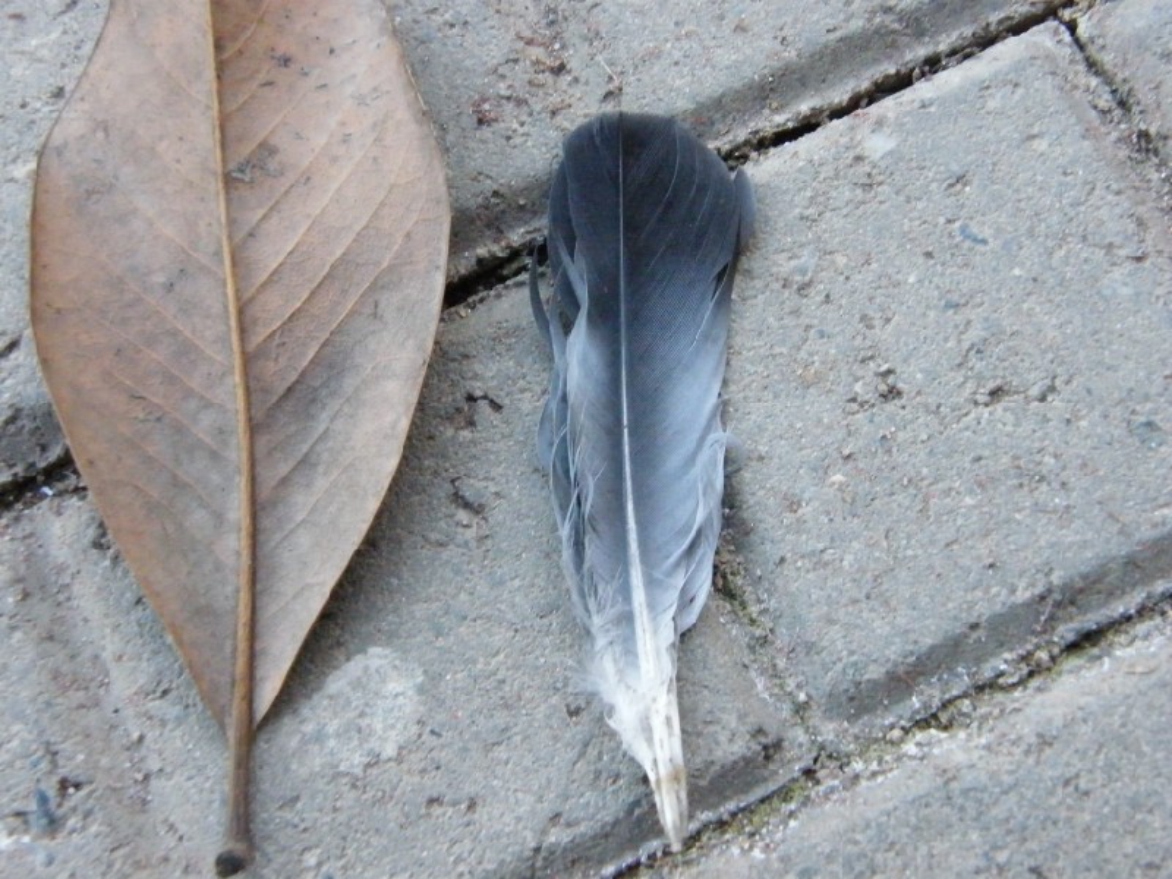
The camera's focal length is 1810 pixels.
the feather shaft span across ... 3 cm
distance camera to the feather shaft ... 30 cm
the feather shaft span ... 12 cm
